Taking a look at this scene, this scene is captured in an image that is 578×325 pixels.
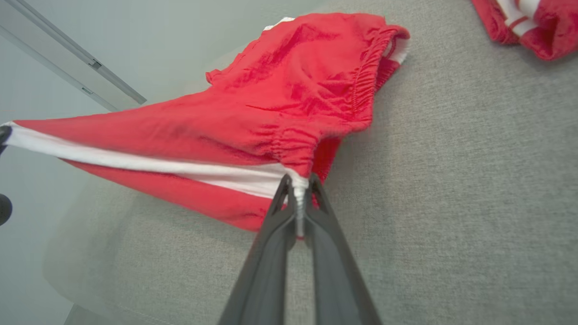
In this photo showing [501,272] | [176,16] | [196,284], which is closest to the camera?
[501,272]

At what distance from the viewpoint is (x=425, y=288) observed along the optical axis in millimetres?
120

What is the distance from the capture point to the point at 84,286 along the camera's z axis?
0.313m

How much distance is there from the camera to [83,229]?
1.344ft

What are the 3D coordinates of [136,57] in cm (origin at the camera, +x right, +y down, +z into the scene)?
(-58.4, -40.3, 89.2)

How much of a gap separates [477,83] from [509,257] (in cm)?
10.8

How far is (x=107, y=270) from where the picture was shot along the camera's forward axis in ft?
0.990

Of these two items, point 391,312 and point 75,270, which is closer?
point 391,312

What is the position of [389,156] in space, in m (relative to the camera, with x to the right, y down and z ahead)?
(0.068, -0.004, 0.159)

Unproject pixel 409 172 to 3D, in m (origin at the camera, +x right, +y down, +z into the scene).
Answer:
(0.076, 0.006, 0.148)

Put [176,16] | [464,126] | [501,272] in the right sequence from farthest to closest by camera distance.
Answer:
[176,16]
[464,126]
[501,272]

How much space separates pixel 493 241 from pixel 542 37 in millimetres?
119

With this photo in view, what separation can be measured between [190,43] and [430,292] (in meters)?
0.934

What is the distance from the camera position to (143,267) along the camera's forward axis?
26.2 centimetres

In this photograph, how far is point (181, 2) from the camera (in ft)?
2.276

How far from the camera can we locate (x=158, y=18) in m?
0.748

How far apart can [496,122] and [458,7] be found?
0.127 m

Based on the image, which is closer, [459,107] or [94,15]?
[459,107]

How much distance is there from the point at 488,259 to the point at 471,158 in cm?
5.4

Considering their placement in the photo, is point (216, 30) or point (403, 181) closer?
point (403, 181)

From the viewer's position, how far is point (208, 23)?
2.418 ft

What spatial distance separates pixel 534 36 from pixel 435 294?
6.13 inches

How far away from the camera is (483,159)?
129 millimetres
